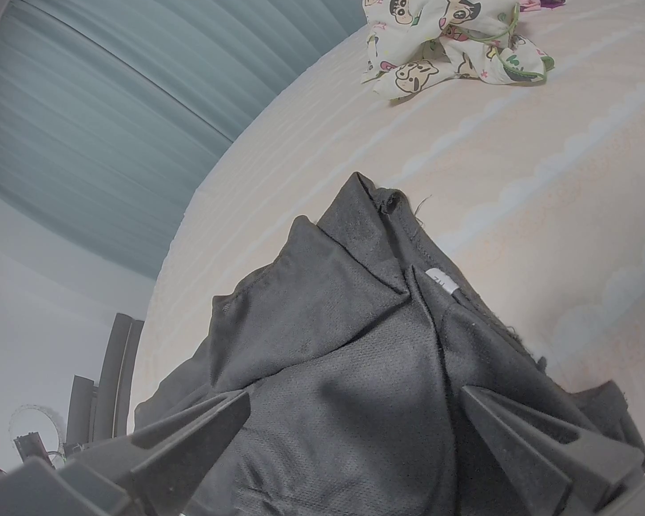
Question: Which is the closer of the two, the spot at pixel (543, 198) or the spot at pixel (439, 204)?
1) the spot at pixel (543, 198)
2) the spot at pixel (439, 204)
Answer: 1

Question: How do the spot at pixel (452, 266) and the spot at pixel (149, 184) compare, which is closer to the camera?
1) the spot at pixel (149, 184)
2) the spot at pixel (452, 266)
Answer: 2

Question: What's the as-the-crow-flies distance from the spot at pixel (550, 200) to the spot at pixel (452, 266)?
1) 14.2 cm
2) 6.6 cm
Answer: 2

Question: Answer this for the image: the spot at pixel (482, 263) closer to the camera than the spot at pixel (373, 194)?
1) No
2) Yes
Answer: 2

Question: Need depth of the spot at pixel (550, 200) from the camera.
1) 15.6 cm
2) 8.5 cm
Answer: 2

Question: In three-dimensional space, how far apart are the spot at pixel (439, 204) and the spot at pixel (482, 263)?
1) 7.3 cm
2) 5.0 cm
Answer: 2

